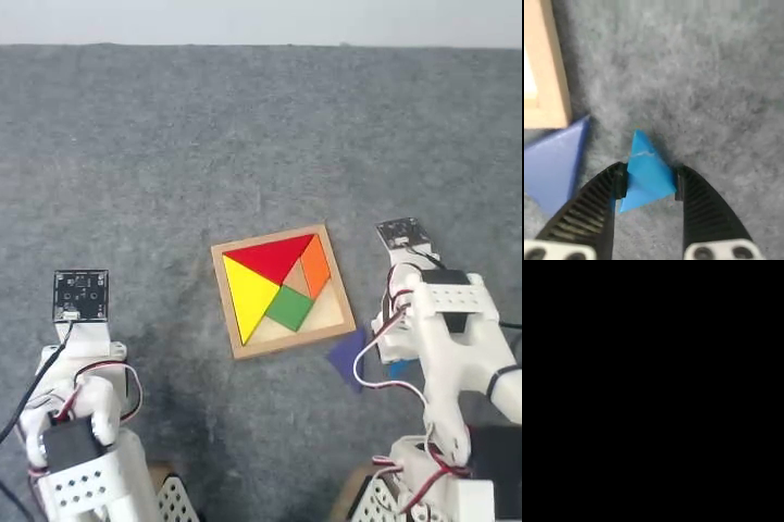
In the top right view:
Comparing the spot at pixel (596, 46) with the spot at pixel (782, 246), the object at greater depth is the spot at pixel (782, 246).
Comparing the square wooden tray at pixel (544, 71) with the spot at pixel (757, 213), the object at greater depth is the spot at pixel (757, 213).
Measured from the camera, the grey felt-covered bench at pixel (727, 81) is four inches away.
The spot at pixel (755, 101) lies at roughly four inches from the camera.
The estimated distance from the spot at pixel (755, 101) to the square wooden tray at pixel (544, 71) is three inches.
The spot at pixel (628, 43) sits four inches from the camera.
In camera coordinates, the spot at pixel (593, 76) has a depth of four inches.
Seen from the camera, the spot at pixel (625, 47) lies at a depth of four inches.
